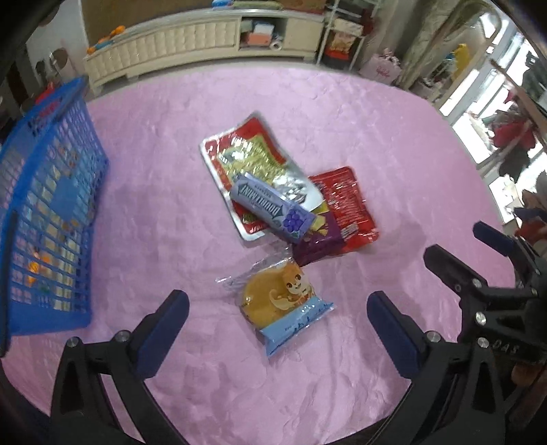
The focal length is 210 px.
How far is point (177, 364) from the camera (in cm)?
13.6
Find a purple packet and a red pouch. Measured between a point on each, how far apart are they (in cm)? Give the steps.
Purple packet: pixel (289, 220), depth ≈ 17.5 cm
Red pouch: pixel (338, 187), depth ≈ 21.6 cm
Difference in the image plane ≈ 6.7 cm
Depth difference = 21.6 − 17.5 = 4.1 cm
Distance = √(difference in the image plane² + depth difference²) = √(6.7² + 4.1²) = 7.9 cm
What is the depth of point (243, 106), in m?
0.262
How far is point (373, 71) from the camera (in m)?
1.138
